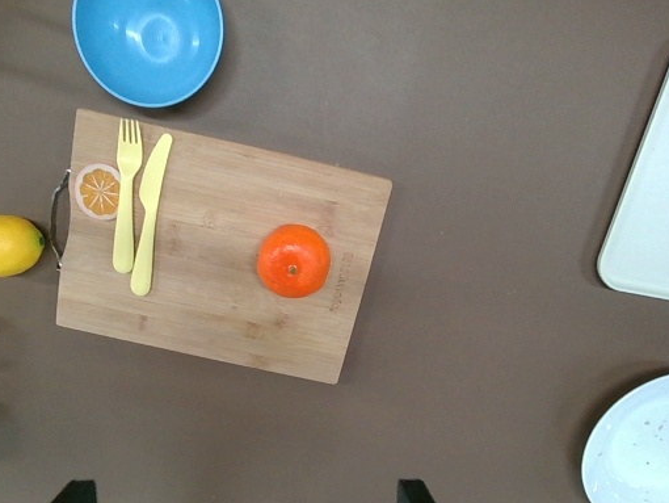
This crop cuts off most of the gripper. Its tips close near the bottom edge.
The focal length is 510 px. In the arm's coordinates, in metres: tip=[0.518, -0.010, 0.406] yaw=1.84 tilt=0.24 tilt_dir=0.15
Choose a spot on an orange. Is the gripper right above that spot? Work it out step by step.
Orange: at (293, 260)
Where the gripper would land: (279, 248)
Error right in the image ≈ 0.014 m
Error up in the image ≈ -0.011 m
Image right, in the arm's axes = (cos(yaw), sin(yaw)) = (cos(1.84), sin(1.84)) = (-0.266, 0.964)
Image up, in the arm's axes = (-sin(yaw), cos(yaw)) = (-0.964, -0.266)
Move = error right * image right + error up * image up = 0.014 * (-0.266, 0.964) + (-0.011) * (-0.964, -0.266) = (0.007, 0.016) m
Target = tip + move = (0.518, -0.010) + (0.007, 0.016) = (0.525, 0.006) m
Distance to move = sqrt(0.007^2 + 0.016^2) = 0.017 m
Lined up (within 0.02 m)? 0.017 < 0.02, so yes
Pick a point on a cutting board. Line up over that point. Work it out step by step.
Cutting board: at (207, 306)
Where the gripper would land: (279, 248)
Error right in the image ≈ -0.081 m
Error up in the image ≈ -0.076 m
Image right, in the arm's axes = (cos(yaw), sin(yaw)) = (cos(1.84), sin(1.84)) = (-0.266, 0.964)
Image up, in the arm's axes = (-sin(yaw), cos(yaw)) = (-0.964, -0.266)
Move = error right * image right + error up * image up = -0.081 * (-0.266, 0.964) + (-0.076) * (-0.964, -0.266) = (0.095, -0.058) m
Target = tip + move = (0.518, -0.010) + (0.095, -0.058) = (0.613, -0.068) m
Distance to move = sqrt(0.095^2 + (-0.058)^2) = 0.111 m
Lined up already (within 0.02 m)? 0.111 >= 0.02, so no
